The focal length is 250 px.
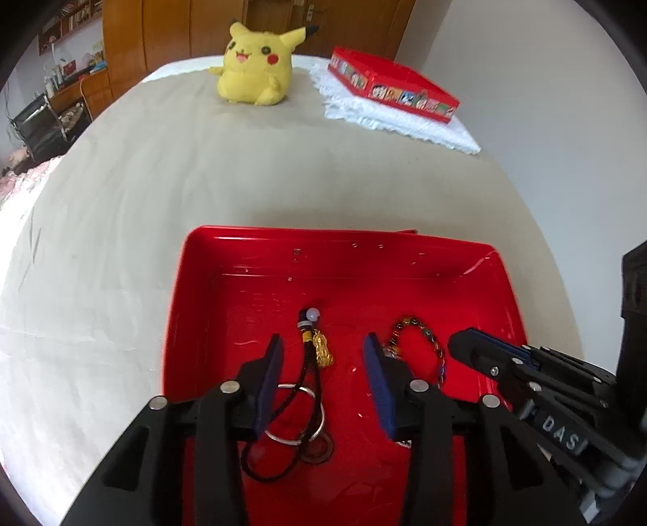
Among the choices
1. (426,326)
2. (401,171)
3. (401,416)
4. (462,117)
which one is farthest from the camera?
(462,117)

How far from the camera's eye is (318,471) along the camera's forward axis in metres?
0.14

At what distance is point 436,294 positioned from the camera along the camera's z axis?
23.0cm

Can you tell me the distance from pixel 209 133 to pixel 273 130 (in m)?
0.10

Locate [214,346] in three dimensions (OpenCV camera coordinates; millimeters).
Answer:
(-83, 54, 169)

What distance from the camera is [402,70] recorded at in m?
0.48

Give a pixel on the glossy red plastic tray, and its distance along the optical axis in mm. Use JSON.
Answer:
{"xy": [194, 283], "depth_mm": 146}

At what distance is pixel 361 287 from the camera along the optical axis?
0.22 metres

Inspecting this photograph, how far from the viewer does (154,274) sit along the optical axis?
0.607 feet

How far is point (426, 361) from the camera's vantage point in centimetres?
19.6

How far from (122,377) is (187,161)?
255mm

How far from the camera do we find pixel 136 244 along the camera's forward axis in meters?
0.19

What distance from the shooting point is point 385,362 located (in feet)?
0.30

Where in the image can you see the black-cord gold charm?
[322,350]

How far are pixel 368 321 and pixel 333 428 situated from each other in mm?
92

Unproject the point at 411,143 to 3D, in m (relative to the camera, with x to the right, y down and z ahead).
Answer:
(0.153, -0.230, 0.372)

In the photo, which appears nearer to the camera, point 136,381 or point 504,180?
point 136,381

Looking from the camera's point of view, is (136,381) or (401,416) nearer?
(401,416)

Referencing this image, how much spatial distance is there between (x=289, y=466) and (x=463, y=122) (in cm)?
159.7

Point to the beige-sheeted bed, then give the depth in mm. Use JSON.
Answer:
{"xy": [283, 182], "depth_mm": 262}
